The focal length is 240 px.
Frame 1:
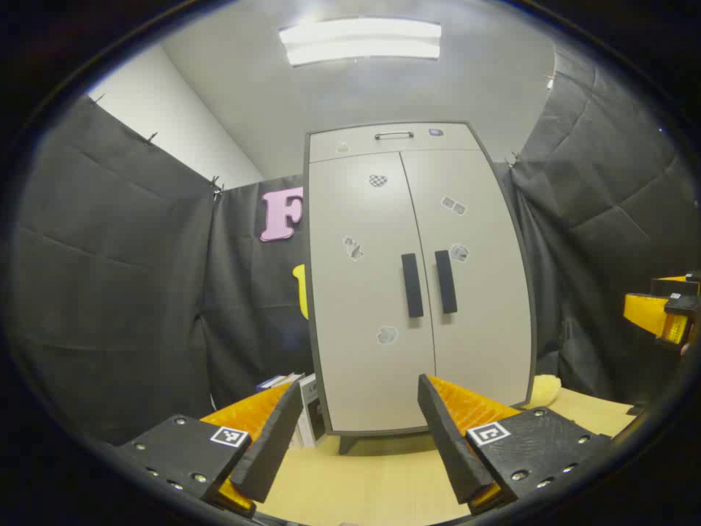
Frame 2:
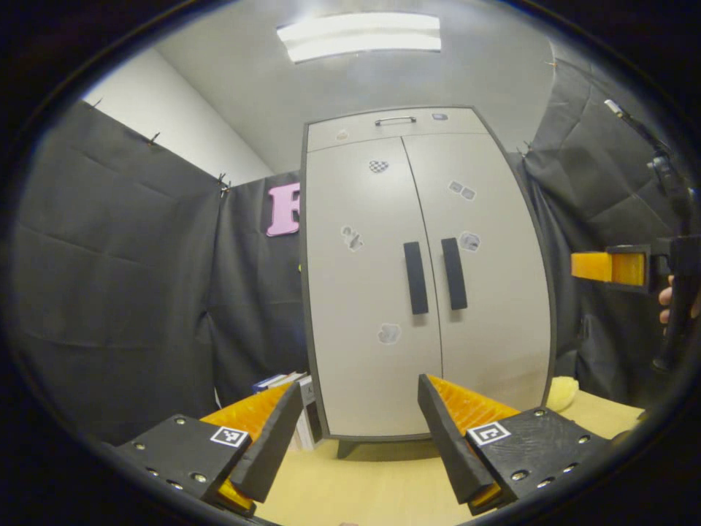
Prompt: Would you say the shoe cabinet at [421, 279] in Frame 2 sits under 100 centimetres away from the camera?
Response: yep

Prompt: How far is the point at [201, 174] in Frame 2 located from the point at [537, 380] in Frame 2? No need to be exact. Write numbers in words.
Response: one hundred seventy-seven centimetres

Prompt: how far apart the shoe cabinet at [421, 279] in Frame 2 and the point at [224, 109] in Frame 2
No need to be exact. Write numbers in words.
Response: two hundred fifty-seven centimetres

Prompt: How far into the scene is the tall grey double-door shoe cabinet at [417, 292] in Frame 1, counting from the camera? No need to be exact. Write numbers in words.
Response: forty-six centimetres

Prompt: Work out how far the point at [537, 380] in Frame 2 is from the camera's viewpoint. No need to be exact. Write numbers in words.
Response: thirty-one centimetres

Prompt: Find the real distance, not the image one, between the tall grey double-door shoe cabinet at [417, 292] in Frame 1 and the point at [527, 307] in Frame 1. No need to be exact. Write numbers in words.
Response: twenty-eight centimetres

